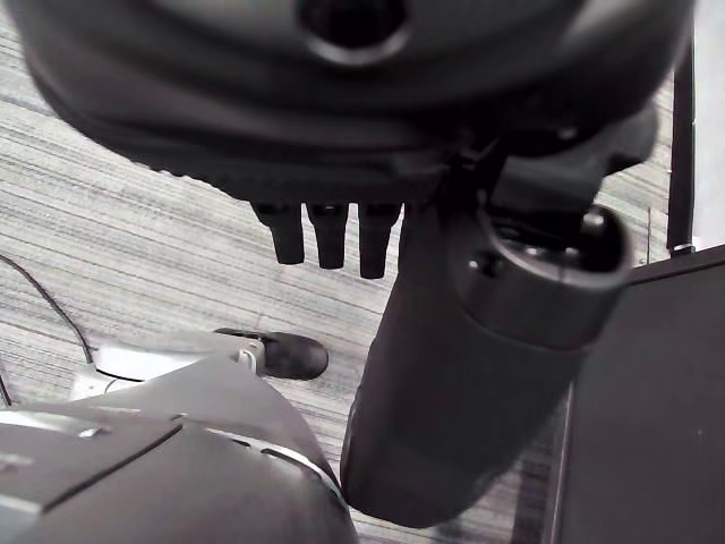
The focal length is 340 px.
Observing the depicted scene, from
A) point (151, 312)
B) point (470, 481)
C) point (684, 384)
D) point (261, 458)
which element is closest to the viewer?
point (261, 458)

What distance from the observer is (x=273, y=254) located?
1.957 feet

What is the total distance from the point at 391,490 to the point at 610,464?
326 mm

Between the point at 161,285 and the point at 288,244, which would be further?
the point at 161,285

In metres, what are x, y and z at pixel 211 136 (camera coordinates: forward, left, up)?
(0.061, 0.027, 0.026)

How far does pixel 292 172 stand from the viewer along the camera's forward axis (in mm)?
67

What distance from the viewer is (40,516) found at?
1.69 inches

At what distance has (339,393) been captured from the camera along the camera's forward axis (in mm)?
578

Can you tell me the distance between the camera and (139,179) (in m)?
0.570

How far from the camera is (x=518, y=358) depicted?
0.244ft

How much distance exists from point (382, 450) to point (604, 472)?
344 mm

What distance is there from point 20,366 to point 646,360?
0.796 m

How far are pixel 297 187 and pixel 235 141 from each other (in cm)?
1.5

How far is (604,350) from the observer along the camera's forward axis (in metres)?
0.379

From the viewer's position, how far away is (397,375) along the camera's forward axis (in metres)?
0.099

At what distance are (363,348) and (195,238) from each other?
34.0 centimetres

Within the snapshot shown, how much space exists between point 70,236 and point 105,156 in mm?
142

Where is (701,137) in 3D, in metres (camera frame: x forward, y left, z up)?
(0.857, -0.860, 0.371)

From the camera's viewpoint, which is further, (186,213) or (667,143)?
(667,143)

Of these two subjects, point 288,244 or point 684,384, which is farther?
point 684,384

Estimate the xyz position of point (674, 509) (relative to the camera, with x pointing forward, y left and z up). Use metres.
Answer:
(0.270, -0.250, -0.182)

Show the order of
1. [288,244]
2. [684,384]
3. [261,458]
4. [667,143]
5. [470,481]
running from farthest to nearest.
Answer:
1. [667,143]
2. [684,384]
3. [288,244]
4. [470,481]
5. [261,458]

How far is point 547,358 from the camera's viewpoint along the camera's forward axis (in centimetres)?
7.2
